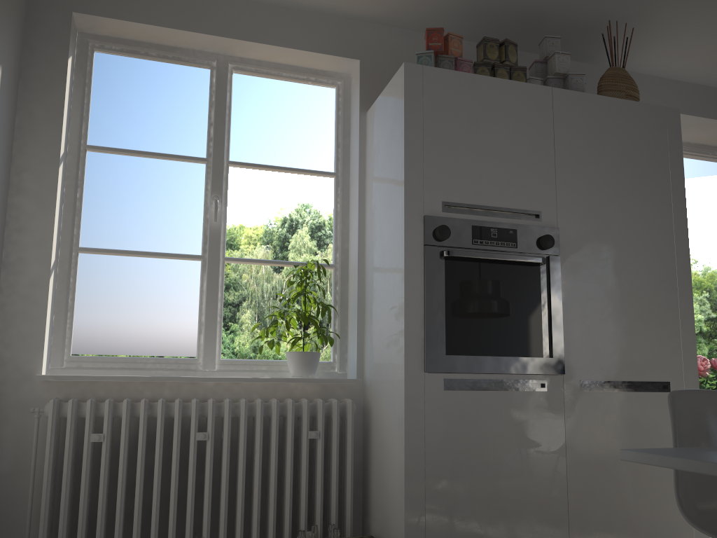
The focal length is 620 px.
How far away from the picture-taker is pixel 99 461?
2.44m

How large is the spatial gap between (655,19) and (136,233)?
2662mm

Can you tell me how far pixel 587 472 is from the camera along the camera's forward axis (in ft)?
8.17

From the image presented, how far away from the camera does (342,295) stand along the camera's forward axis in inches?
118

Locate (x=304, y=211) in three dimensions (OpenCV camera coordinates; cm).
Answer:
(-109, -165, 1248)

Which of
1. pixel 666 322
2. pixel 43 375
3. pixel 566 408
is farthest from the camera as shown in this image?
pixel 666 322

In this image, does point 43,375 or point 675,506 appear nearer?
point 43,375

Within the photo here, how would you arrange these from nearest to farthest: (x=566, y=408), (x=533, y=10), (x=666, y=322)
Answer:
(x=566, y=408)
(x=666, y=322)
(x=533, y=10)

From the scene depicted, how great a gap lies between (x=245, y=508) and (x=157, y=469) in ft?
1.41

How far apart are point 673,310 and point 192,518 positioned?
220 centimetres

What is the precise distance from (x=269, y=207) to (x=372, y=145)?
31.3 ft

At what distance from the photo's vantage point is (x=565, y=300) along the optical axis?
2.57 metres

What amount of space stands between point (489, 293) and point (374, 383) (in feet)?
2.04

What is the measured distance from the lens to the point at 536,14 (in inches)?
117

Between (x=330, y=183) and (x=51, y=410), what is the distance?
10823mm

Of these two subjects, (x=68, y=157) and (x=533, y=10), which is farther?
(x=533, y=10)

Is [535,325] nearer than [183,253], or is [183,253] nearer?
[535,325]

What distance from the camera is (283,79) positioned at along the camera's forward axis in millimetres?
3086

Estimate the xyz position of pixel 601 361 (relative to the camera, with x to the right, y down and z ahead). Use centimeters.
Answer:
(101, 28, 258)

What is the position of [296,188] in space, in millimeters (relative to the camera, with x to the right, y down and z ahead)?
(-1245, -2099, 12466)

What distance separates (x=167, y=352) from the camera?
2.75m

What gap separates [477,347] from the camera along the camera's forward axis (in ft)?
7.95

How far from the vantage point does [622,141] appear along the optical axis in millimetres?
2772
